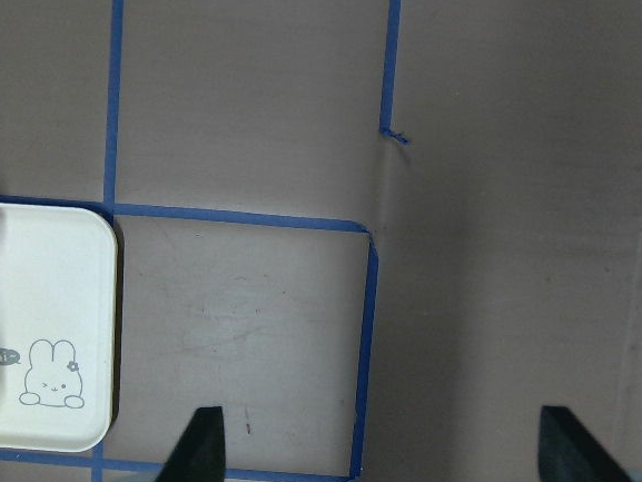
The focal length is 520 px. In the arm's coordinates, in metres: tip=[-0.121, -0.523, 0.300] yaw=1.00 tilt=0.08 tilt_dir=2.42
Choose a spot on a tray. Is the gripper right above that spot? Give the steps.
Tray: pixel (49, 297)
Going straight down, the gripper lands at: (359, 284)
Gap right in the image ≈ -0.281 m
Gap up in the image ≈ -0.007 m
Image right, in the arm's axes = (cos(yaw), sin(yaw)) = (cos(1.00), sin(1.00)) = (0.540, 0.841)
Image up, in the arm's axes = (-sin(yaw), cos(yaw)) = (-0.841, 0.540)
Move = gap right × image right + gap up × image up = -0.281 × (0.540, 0.841) + (-0.007) × (-0.841, 0.540) = (-0.146, -0.240) m
Target = tip + move = (-0.121, -0.523) + (-0.146, -0.240) = (-0.267, -0.763) m
Length of the move = √((-0.146)² + (-0.240)²) = 0.281 m
Lined up (within 0.02 m)? 0.281 ≥ 0.02, so no
